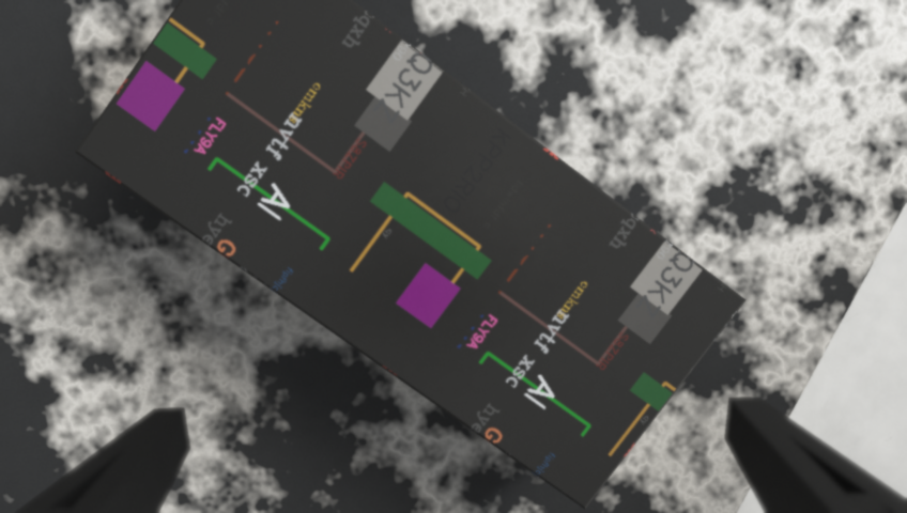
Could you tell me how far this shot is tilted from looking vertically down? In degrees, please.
7

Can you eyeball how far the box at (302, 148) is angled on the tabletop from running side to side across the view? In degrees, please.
36

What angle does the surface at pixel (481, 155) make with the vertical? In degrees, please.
90

